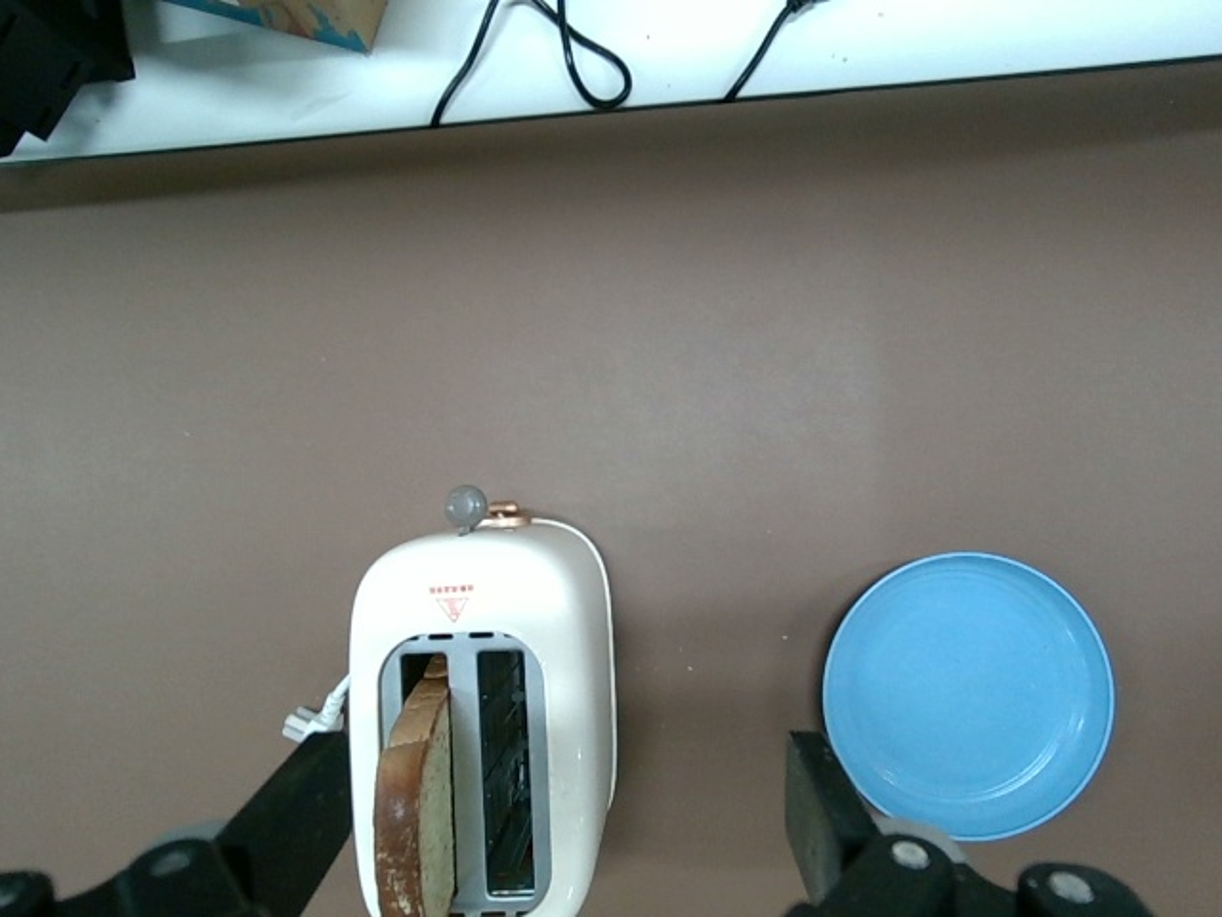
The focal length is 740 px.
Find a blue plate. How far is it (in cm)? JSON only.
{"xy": [969, 692], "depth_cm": 52.7}
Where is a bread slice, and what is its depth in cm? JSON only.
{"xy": [413, 797], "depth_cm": 32.3}
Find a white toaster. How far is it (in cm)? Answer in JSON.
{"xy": [506, 597], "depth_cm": 39.2}
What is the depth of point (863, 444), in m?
0.545
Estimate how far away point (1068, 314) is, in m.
0.541
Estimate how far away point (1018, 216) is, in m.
0.545
